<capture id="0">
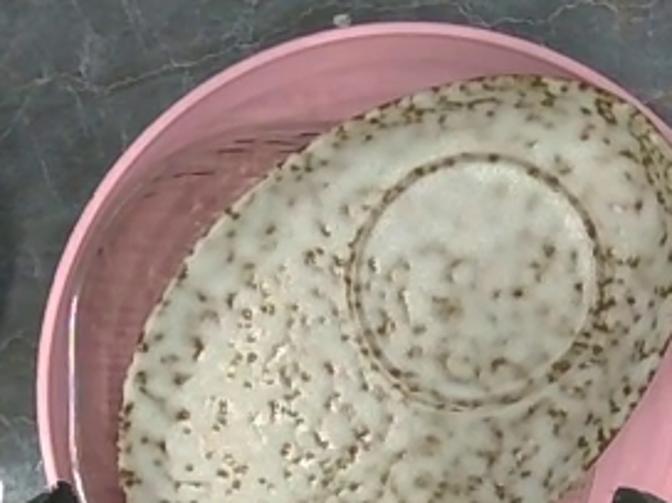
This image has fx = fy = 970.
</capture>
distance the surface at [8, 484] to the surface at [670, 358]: 20.0 centimeters
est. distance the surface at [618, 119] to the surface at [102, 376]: 15.3 centimeters
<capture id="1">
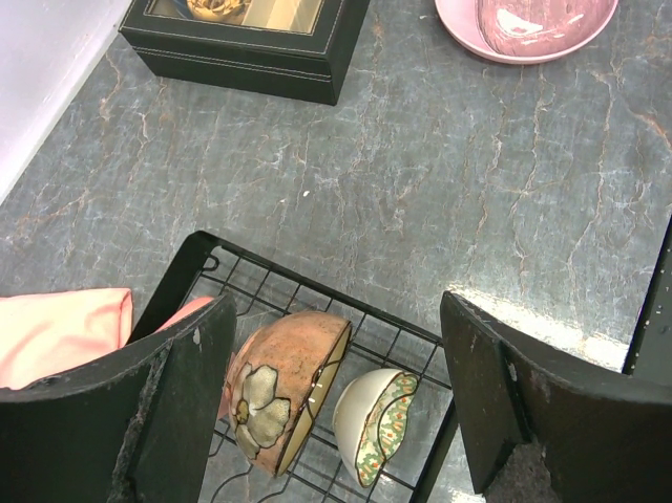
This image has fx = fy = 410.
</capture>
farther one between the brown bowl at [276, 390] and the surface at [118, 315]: the surface at [118, 315]
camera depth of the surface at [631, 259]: 39.7 centimeters
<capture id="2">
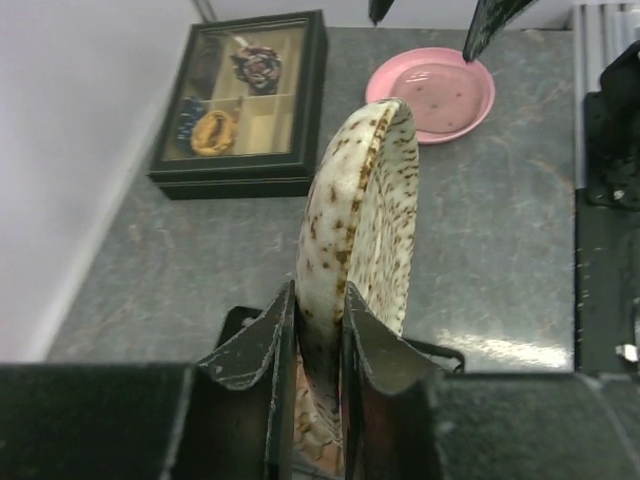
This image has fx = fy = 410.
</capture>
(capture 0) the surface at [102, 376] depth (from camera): 27.1 centimeters
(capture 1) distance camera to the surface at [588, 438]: 6.1 centimeters
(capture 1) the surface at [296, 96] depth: 48.4 centimeters
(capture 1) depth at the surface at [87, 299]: 43.6 centimeters
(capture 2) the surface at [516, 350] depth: 49.7 centimeters
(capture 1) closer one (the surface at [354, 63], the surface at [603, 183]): the surface at [603, 183]
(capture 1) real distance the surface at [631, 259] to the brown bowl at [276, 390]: 35.9 centimeters
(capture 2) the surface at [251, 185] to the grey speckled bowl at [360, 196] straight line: 54.0 centimeters
